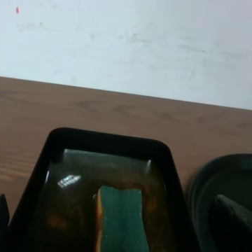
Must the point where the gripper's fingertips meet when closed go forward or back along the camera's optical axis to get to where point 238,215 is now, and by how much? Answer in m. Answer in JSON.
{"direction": "back", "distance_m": 0.018}

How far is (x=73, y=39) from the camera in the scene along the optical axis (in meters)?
0.54

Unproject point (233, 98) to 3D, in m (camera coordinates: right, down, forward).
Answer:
(0.301, -0.076, 0.661)

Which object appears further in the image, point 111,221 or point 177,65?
point 177,65

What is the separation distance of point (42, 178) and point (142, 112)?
0.31 metres

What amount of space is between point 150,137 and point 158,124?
63 millimetres

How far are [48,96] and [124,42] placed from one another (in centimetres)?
22.5

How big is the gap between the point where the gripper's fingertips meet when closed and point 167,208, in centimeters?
23.0

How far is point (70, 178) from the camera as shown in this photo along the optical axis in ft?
1.03

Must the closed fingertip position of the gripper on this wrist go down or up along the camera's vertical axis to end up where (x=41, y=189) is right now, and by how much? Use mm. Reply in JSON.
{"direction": "down", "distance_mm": 48}

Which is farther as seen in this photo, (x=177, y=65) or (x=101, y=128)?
(x=177, y=65)

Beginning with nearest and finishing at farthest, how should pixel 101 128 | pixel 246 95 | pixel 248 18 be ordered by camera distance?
1. pixel 101 128
2. pixel 248 18
3. pixel 246 95

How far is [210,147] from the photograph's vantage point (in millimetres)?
468

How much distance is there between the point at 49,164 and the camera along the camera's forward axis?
0.33 meters

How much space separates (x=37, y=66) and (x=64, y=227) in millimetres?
441

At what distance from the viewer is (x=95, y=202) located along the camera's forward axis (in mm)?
287

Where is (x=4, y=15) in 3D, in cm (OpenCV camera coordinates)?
(-27.9, -25.3, 49.9)

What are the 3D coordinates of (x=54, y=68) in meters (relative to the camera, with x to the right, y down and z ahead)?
(-0.182, -0.148, 0.570)

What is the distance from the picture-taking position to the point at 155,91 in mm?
627

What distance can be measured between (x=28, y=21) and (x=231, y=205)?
1.869 feet

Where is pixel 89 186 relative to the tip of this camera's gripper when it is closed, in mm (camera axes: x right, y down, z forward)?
(-43, 49, 214)

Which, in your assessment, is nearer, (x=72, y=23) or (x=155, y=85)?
(x=72, y=23)

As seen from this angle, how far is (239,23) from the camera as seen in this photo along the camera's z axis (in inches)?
21.85

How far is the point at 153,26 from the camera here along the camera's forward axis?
0.54 metres

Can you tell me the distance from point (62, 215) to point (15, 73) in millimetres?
445

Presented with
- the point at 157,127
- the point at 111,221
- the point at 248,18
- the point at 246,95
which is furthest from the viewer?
the point at 246,95

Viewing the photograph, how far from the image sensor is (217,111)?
633 mm
